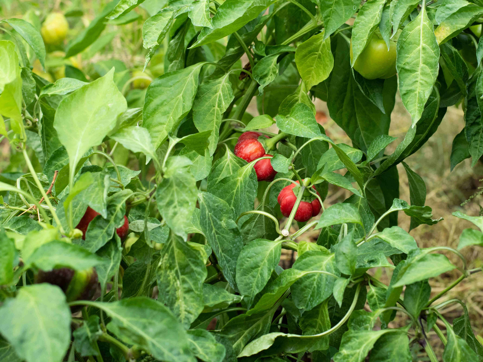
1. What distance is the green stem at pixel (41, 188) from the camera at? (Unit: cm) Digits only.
50.3
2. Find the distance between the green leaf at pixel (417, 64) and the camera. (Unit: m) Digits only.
0.598
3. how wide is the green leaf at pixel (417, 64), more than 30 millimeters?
Yes.
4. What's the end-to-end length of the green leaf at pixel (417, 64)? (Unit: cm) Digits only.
11.8
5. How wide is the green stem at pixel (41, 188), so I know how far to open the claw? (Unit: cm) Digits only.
0.4
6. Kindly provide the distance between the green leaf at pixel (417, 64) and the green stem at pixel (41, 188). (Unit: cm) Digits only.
37.5
